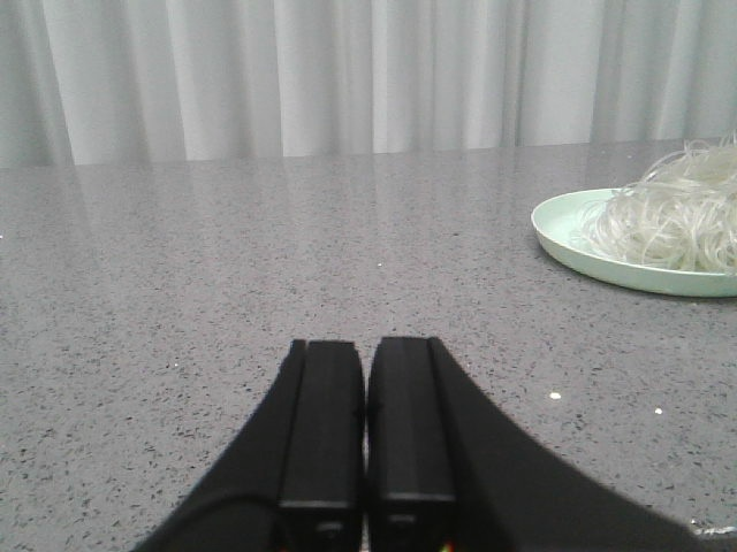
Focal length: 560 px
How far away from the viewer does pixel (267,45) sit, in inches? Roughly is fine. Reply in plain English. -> The distance from the camera to pixel (267,45) is 29 in.
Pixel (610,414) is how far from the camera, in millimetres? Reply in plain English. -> Pixel (610,414) sits 249 mm from the camera.
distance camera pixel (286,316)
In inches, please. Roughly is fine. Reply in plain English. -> Pixel (286,316) sits 14 in from the camera.
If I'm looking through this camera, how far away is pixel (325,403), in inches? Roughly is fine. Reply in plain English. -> From the lens, pixel (325,403) is about 4 in away.
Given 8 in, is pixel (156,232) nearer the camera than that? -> No
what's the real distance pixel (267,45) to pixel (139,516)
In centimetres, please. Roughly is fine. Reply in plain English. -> The straight-line distance between pixel (267,45) and pixel (139,516) is 65 cm.
